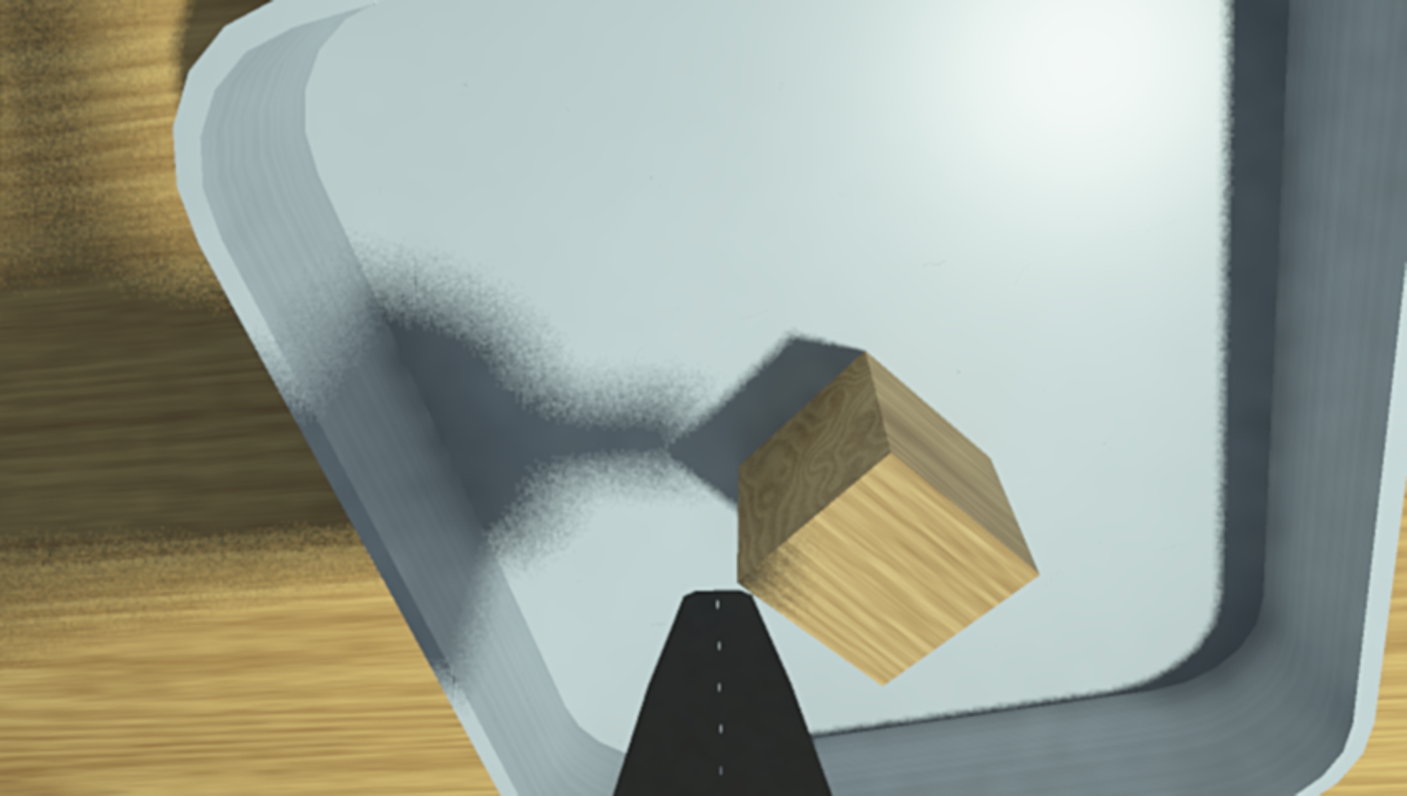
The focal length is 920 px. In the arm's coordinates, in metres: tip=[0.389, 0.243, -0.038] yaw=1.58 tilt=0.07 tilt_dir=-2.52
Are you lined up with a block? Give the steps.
Block: at (876, 524)
Going straight down, the gripper lands at: (724, 456)
Gap right in the picture: about 0.025 m
Gap up in the picture: about 0.010 m (measured parallel to the ground, though from here the point appears below the landing spot)
Picture right, in the arm's axes = (cos(yaw), sin(yaw)) = (cos(1.58), sin(1.58)) = (-0.009, 1.000)
Picture up, in the arm's axes = (-sin(yaw), cos(yaw)) = (-1.000, -0.009)
Move = gap right * picture right + gap up * picture up = 0.025 * (-0.009, 1.000) + 0.010 * (-1.000, -0.009) = (-0.010, 0.025) m
Goal = tip + move = (0.389, 0.243) + (-0.010, 0.025) = (0.379, 0.268) m
Distance to move = sqrt((-0.010)^2 + 0.025^2) = 0.027 m
Lined up (within 0.02 m)? 0.027 >= 0.02, so no
